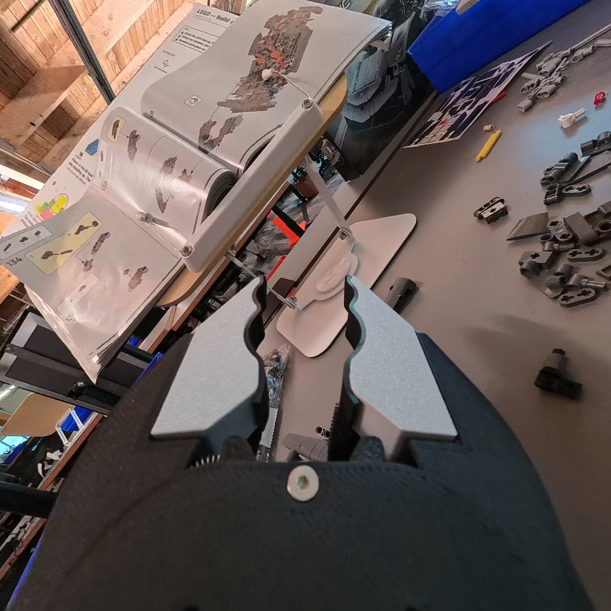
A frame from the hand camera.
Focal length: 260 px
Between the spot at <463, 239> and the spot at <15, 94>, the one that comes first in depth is the spot at <463, 239>.
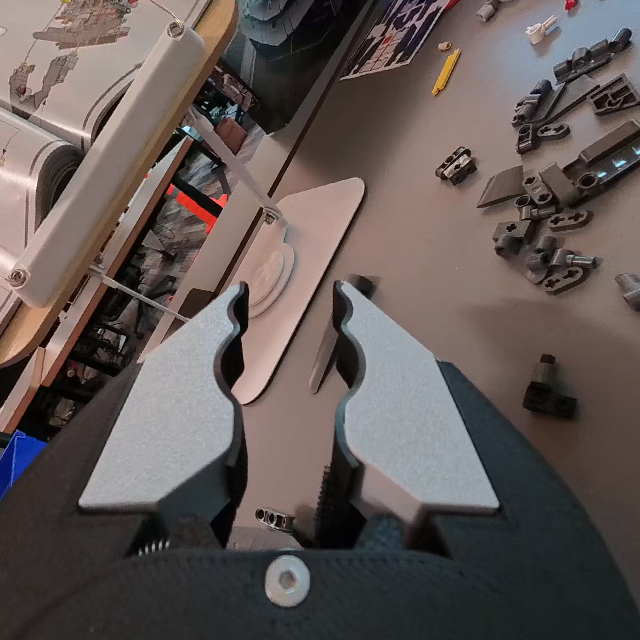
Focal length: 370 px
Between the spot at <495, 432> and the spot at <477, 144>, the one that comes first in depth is the spot at <495, 432>.
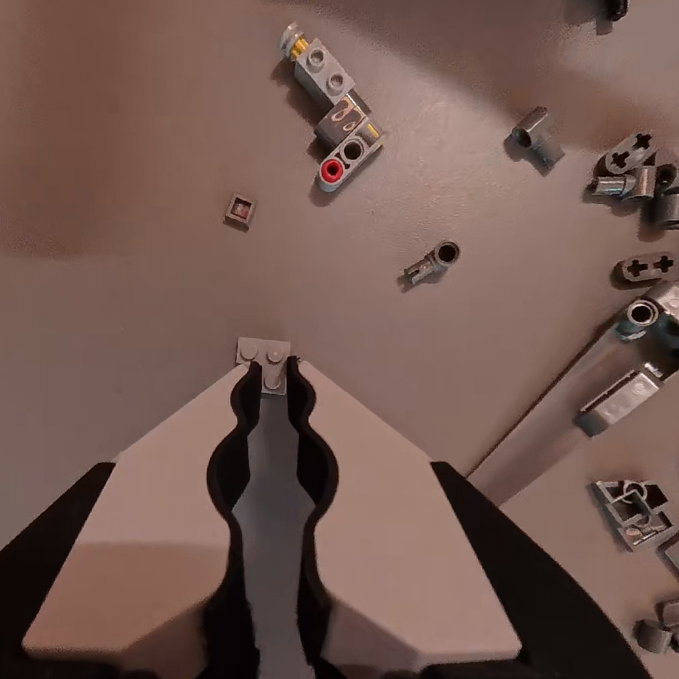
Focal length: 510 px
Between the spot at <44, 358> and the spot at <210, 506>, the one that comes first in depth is the spot at <210, 506>.
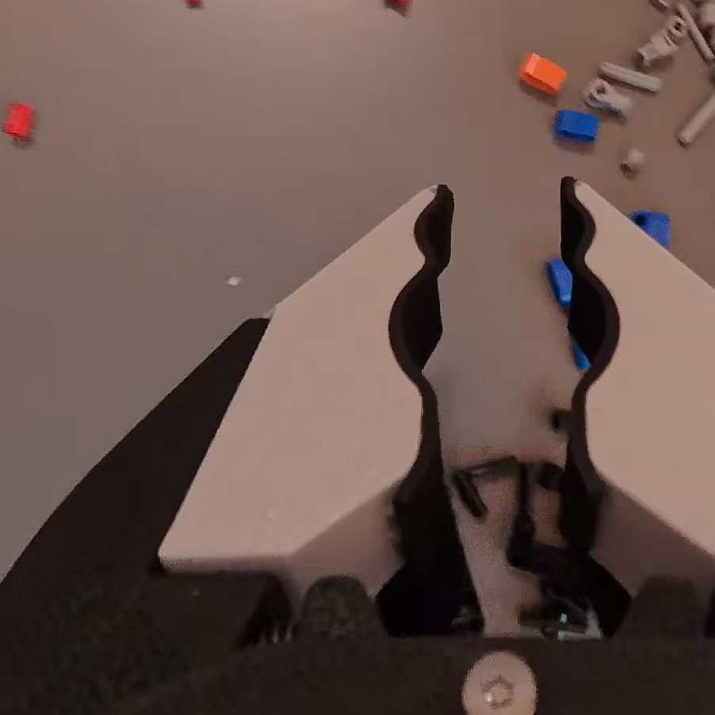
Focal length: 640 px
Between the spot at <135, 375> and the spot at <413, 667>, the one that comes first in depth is the spot at <413, 667>.
